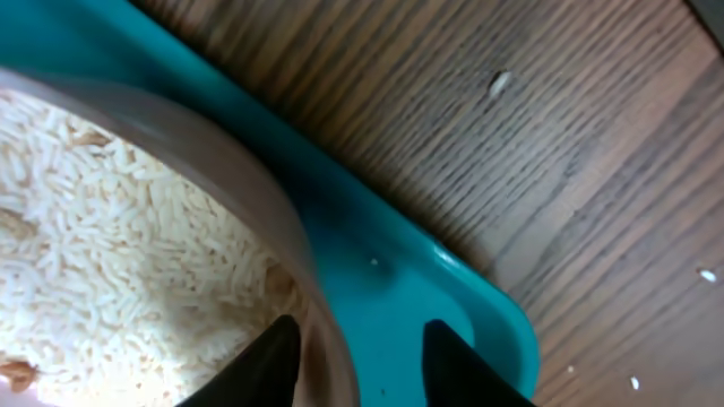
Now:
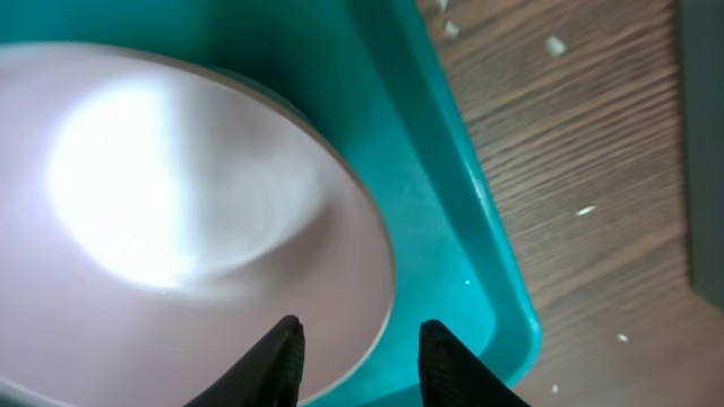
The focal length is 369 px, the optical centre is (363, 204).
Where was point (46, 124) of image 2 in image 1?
out of view
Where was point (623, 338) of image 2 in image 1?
[713, 276]
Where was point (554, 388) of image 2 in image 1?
[635, 382]
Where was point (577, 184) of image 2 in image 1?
[455, 44]
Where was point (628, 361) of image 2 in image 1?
out of view
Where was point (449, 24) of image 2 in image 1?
out of view
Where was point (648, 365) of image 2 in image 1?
out of view
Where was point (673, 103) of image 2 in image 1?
out of view
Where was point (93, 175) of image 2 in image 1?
out of view
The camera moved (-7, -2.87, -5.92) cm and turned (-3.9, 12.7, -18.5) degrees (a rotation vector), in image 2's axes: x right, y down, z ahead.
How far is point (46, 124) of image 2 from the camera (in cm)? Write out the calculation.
In image 1: out of view, so can't triangulate
Depth ≈ 10.9 cm
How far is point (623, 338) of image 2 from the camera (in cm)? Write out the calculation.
In image 1: (713, 276)
Lens distortion: small
Corrected for the turn = (713, 276) rotated by (3.9, -12.7, 18.5) degrees = (551, 320)
Shift in x = 551 - 623 = -72 px
Pixels from centre = 551 - 363 = 188 px
Depth = (focal length * move right - pixels from centre * move ahead) / shift = (369 * (-7) - 188 * (-5.92)) / (-72) = (-2583 - (-1112.96)) / (-72) = -1470.04 / (-72) = 20.4 cm
